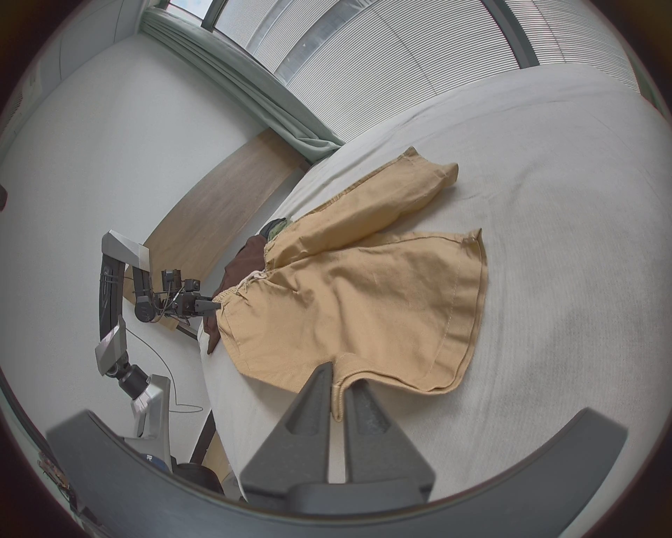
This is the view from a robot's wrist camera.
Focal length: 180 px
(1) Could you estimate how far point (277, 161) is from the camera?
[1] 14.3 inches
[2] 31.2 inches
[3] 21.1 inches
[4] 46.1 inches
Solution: [4] 46.1 inches
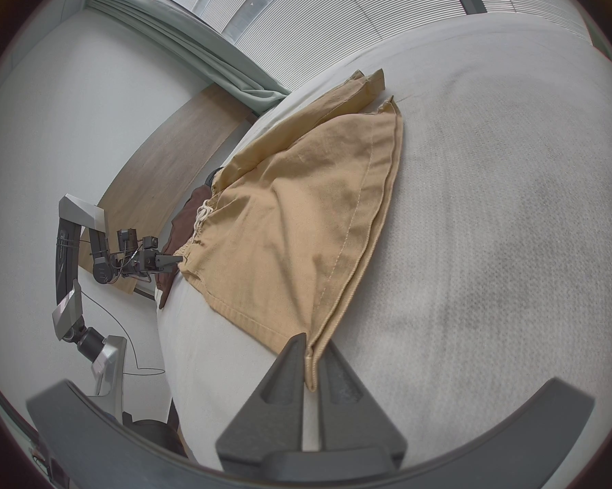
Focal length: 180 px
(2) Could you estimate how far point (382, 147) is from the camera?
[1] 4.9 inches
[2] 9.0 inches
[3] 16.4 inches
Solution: [1] 4.9 inches
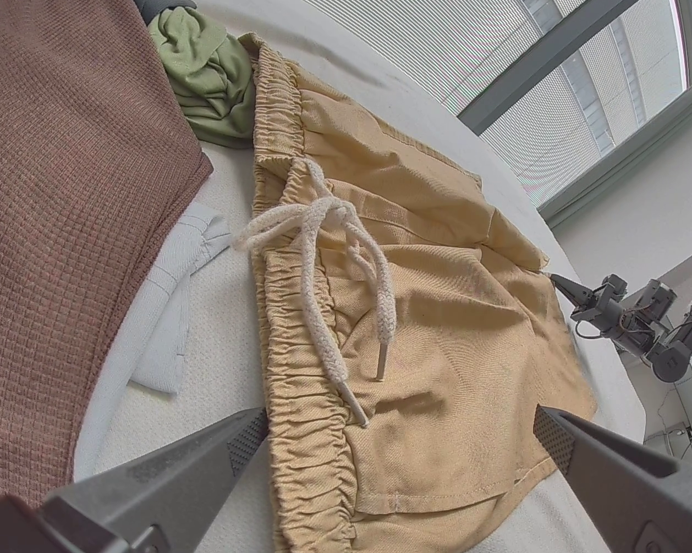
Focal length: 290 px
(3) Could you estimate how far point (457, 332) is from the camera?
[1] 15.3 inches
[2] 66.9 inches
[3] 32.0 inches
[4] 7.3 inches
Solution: [4] 7.3 inches
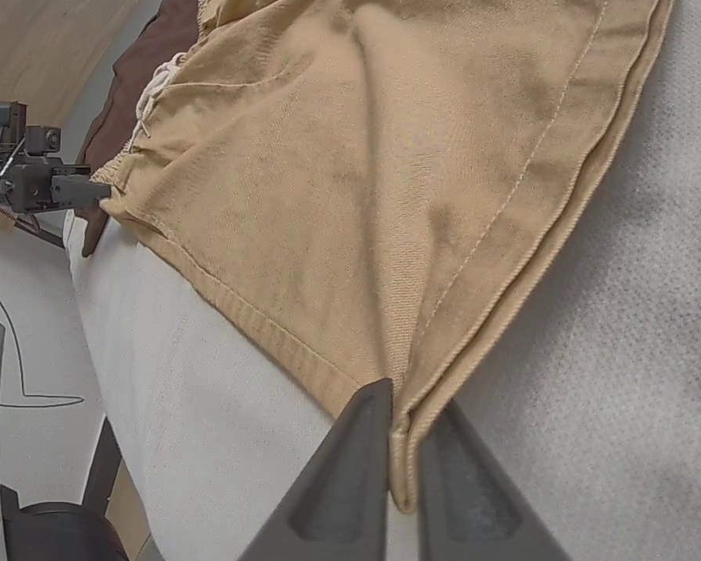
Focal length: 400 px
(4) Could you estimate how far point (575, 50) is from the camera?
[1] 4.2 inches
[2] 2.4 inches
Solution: [1] 4.2 inches
